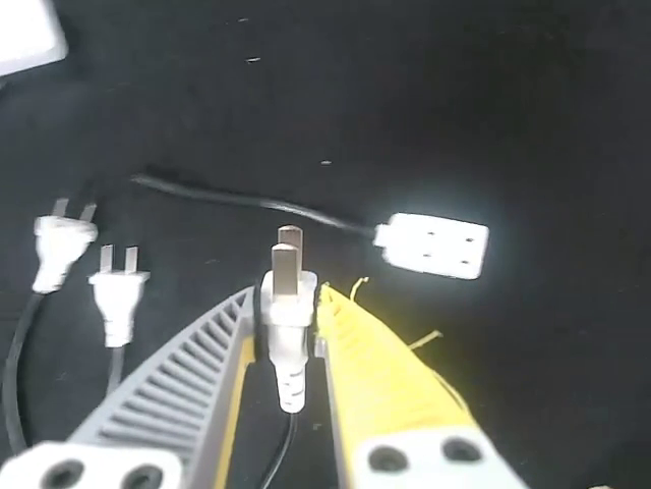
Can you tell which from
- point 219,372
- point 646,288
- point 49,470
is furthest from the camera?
point 646,288

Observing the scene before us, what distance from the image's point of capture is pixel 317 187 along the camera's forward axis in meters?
0.26

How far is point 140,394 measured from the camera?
0.09 m

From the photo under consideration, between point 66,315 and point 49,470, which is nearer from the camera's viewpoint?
point 49,470

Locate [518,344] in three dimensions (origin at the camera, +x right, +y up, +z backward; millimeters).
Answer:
(119, -62, -271)

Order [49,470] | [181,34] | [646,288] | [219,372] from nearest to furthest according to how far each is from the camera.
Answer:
[49,470] < [219,372] < [181,34] < [646,288]

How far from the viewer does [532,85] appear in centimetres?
26.0

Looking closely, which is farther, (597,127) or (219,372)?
(597,127)

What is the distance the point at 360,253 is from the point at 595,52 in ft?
0.57

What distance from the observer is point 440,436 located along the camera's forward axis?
0.08 meters

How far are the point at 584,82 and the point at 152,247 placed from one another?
25.8cm

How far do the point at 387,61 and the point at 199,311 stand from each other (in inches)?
6.74

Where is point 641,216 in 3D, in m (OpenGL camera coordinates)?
(0.191, 0.013, -0.271)

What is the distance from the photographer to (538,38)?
25.8 centimetres

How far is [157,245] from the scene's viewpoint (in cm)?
25.2

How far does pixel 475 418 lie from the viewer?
0.27 meters

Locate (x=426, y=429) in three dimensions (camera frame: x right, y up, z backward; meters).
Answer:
(0.019, -0.032, -0.079)

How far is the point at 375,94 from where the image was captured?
254mm

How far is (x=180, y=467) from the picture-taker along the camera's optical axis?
71 millimetres

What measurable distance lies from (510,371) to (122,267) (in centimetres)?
22.8

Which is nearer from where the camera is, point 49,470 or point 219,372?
point 49,470

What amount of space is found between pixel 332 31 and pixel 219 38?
0.198 feet

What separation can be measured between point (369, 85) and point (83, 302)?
7.68 inches
